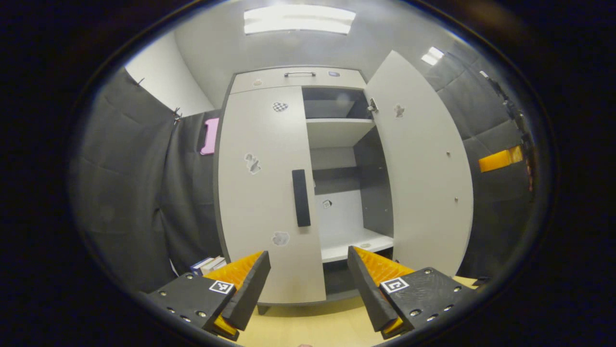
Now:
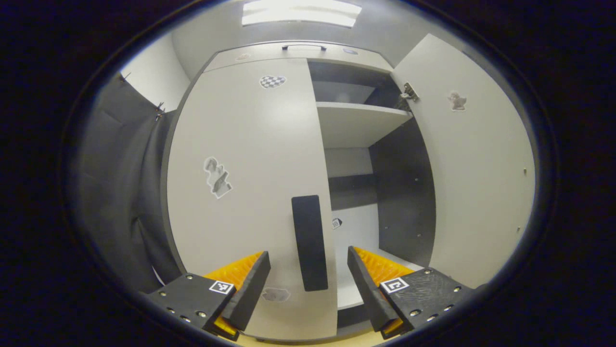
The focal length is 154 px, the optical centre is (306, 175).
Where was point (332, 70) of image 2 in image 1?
[320, 92]
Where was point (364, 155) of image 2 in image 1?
[350, 152]
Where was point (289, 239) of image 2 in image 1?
[291, 193]
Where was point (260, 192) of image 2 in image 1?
[276, 170]
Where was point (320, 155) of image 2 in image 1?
[306, 151]
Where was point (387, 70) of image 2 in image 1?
[361, 88]
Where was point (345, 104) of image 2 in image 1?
[327, 119]
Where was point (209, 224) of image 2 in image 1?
[247, 188]
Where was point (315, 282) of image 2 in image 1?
[303, 217]
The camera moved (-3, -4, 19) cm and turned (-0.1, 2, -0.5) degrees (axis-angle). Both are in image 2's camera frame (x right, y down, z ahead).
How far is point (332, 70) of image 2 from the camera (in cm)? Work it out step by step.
Match in image 1: (320, 92)
Lens distortion: too large to triangulate
Depth ~ 31.4 cm
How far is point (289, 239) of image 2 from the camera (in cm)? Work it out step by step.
Match in image 1: (291, 193)
Lens distortion: too large to triangulate
Depth ~ 17.4 cm
